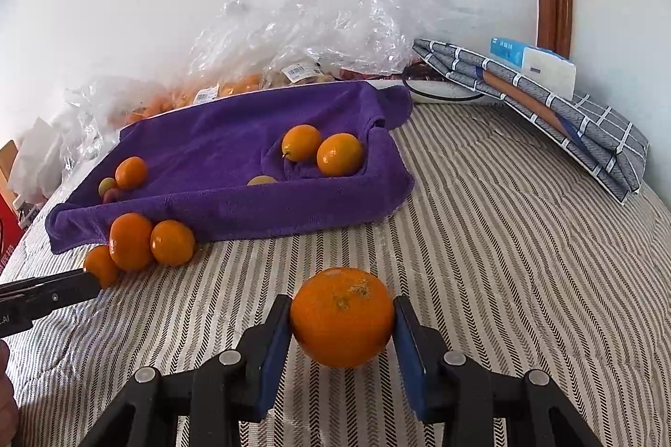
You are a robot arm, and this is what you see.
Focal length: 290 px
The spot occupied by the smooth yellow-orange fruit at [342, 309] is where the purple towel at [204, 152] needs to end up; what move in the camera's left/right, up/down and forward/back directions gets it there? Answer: 151 millimeters to the right, then 113 millimeters down, then 184 millimeters back
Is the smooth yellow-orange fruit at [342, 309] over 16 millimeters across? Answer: yes
